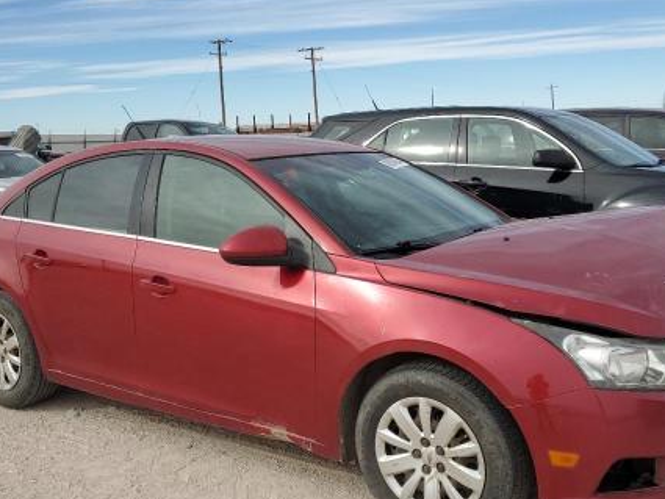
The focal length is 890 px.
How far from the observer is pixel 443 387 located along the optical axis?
127 inches

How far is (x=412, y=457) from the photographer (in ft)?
11.0

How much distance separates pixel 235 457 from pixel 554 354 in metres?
1.85

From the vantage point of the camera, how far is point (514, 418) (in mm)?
3117

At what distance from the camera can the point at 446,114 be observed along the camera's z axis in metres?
8.01

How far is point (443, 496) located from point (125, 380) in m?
1.81

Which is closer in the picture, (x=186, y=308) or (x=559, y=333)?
(x=559, y=333)

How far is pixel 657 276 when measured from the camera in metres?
3.37

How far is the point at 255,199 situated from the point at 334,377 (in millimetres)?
929

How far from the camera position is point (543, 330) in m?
3.11

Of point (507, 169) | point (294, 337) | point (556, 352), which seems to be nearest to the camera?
point (556, 352)

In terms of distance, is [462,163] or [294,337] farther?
[462,163]

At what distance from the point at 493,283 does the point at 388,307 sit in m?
0.41

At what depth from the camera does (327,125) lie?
8741 mm

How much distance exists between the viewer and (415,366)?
333 cm

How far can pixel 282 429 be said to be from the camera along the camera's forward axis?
377cm

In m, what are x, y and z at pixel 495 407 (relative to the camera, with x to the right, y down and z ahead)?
(0.58, 0.57, 3.16)

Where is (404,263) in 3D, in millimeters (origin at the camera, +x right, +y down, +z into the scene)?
(285, 56, 3504)

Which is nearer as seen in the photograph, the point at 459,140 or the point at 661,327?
the point at 661,327

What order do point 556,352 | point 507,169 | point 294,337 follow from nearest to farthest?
point 556,352 < point 294,337 < point 507,169

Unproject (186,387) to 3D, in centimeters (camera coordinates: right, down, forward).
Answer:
(-67, 64, 408)

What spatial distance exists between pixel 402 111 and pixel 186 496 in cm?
519

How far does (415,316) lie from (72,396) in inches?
110
